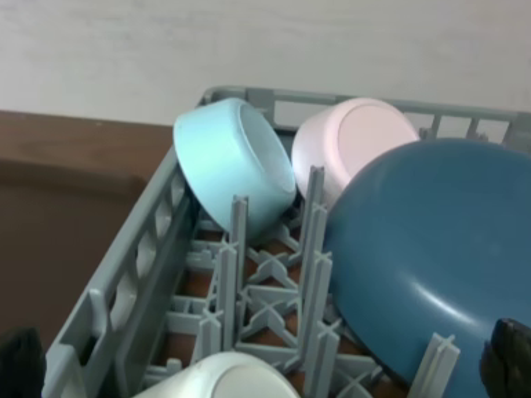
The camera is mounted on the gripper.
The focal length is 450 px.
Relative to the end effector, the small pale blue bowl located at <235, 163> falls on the left.
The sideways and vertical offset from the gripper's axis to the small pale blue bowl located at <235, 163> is 1.7 cm to the left and 3.9 cm down.
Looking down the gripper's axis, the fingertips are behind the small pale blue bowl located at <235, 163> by 23.0 cm.
